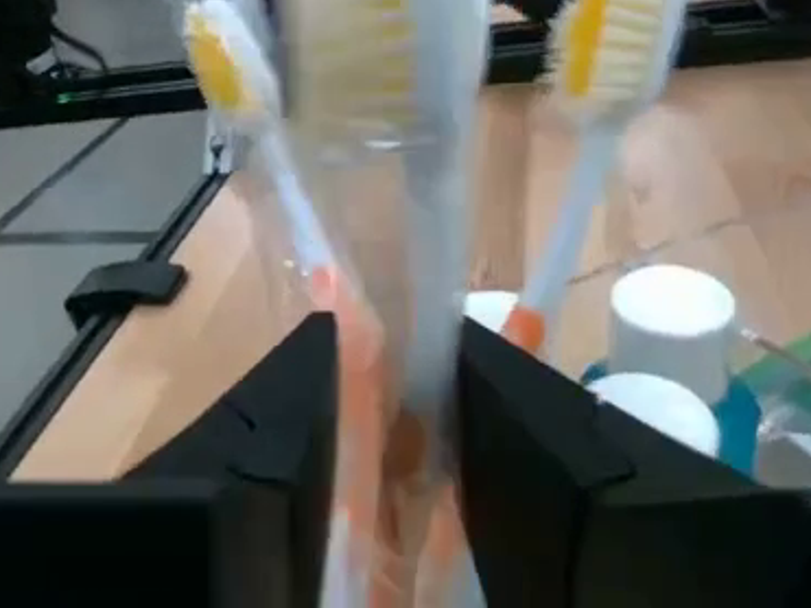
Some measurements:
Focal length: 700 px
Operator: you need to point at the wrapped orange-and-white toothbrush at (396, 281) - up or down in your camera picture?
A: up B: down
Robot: A
